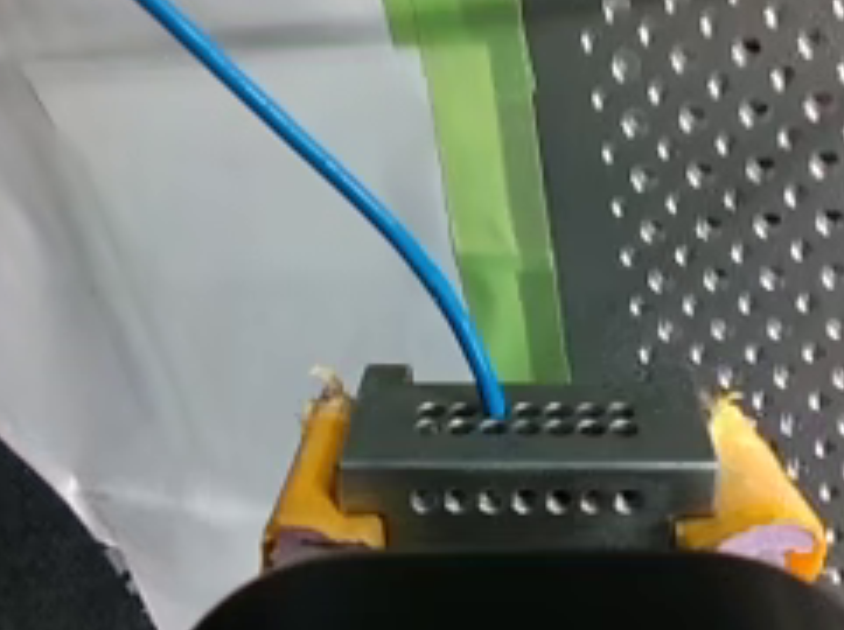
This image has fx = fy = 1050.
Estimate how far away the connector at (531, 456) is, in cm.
11.0
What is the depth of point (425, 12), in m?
0.37
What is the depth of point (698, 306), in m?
0.38
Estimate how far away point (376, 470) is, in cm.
11.2
